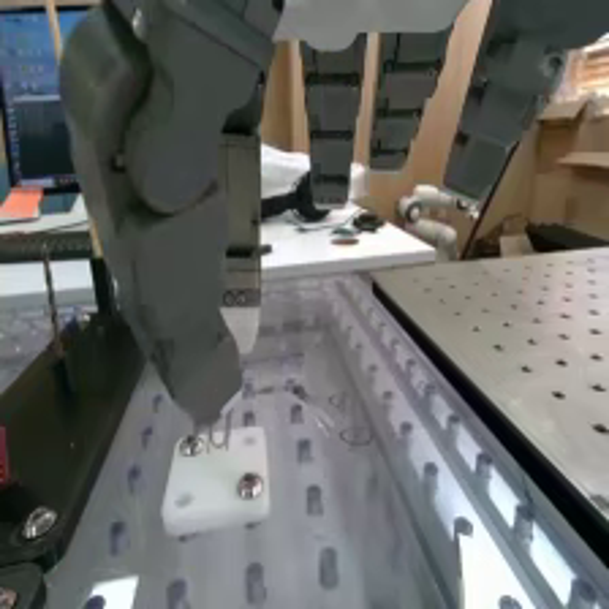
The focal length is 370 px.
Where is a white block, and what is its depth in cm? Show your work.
Pixel: (205, 509)
Edges: (168, 477), (269, 467)
Span in pixels = √((269 − 168)² + (477 − 467)²) = 101 px
Real span ≈ 3.9 cm
Distance from the camera = focal length × real span / span in pixels = 370 × 3.9 / 101 = 14.3 cm
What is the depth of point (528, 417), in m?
0.183
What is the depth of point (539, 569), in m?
0.120
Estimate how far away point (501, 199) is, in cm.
290.9
